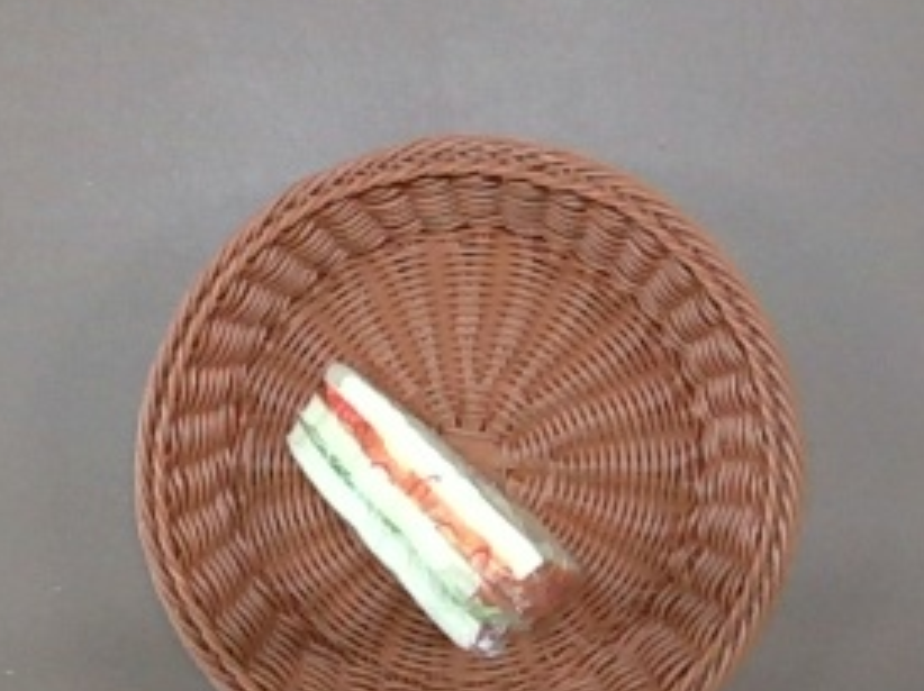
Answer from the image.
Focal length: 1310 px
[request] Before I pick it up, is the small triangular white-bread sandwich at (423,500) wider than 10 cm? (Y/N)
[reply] N.
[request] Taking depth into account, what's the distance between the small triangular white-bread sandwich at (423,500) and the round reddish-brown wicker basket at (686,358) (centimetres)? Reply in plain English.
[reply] The direct distance between the small triangular white-bread sandwich at (423,500) and the round reddish-brown wicker basket at (686,358) works out to 15.4 cm.
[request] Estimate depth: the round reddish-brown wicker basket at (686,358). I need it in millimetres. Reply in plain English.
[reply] The round reddish-brown wicker basket at (686,358) appears at a camera distance of 610 mm.
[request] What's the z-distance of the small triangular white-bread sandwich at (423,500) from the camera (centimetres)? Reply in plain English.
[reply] In this image, the depth of the small triangular white-bread sandwich at (423,500) is roughly 53.8 cm.
